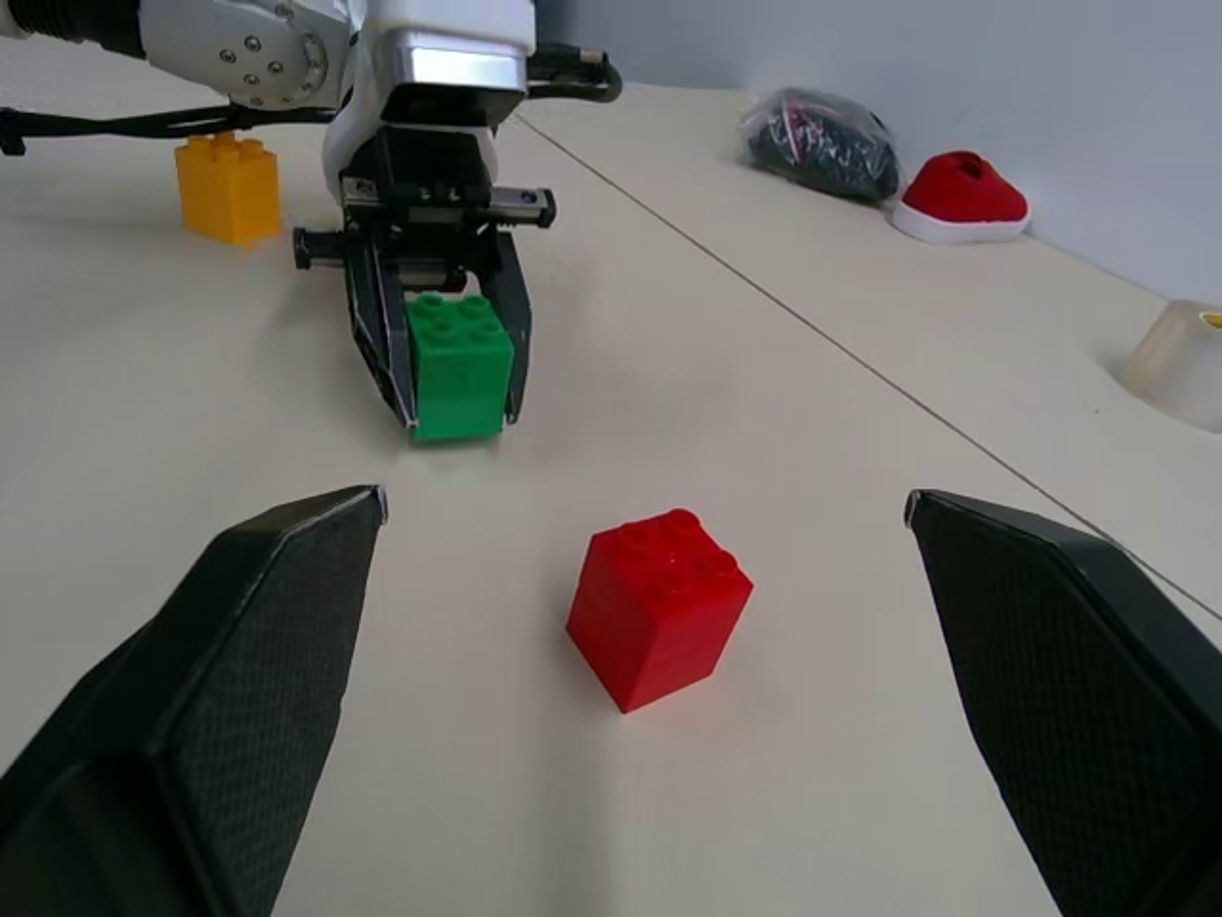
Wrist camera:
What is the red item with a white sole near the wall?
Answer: A shoe
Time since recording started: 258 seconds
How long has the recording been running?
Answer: The recording has been running for 258 seconds.
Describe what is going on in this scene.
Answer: Toy building blocks sit on a pale tabletop, with a white and black robot arm at the upper left gripping a green one. A red block stands between the dark jaws in the foreground, and an orange block is farther back on the left. Near the wall are a red shoe with a white sole, a dark bundle in clear plastic and a pale container.
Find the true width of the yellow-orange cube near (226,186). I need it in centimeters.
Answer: 4.2 centimetres
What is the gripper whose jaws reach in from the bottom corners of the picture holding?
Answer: Nothing; its jaws are open
